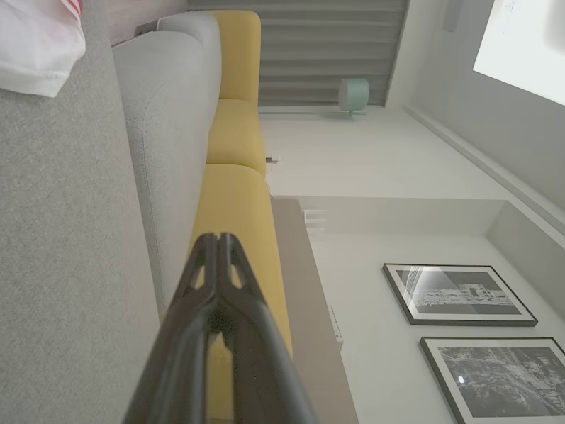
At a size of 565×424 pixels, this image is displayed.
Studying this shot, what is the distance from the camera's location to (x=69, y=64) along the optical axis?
0.187 metres

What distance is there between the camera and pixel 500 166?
2.751 meters

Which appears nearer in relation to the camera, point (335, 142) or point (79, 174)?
point (79, 174)

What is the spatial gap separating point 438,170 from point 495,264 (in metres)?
0.753

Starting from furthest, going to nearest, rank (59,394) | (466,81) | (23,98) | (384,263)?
(466,81), (384,263), (59,394), (23,98)

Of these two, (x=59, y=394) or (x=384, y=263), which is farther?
(x=384, y=263)

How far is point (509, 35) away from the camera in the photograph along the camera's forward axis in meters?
2.704

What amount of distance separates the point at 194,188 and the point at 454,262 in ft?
5.874

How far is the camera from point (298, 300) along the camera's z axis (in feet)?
4.834

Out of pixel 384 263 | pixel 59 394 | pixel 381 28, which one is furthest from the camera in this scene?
pixel 381 28

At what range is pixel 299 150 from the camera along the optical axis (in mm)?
2835

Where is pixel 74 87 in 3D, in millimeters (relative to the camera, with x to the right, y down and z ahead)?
(-152, -93, 233)

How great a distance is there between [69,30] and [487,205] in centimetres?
262.5

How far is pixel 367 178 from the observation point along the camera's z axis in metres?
2.511

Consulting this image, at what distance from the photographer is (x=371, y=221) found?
238.6cm

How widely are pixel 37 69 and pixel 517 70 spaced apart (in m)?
3.140

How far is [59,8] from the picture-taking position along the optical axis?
17.4 cm

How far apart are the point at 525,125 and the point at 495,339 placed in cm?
158.7

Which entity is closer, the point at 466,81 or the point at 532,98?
the point at 532,98

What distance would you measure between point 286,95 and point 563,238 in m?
2.693

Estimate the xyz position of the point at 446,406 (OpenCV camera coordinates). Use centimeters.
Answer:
(63.4, 76.3, 146.2)

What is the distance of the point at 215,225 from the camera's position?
4.242 feet

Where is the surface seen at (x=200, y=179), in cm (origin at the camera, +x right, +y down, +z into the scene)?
(-29.7, -11.8, 123.1)
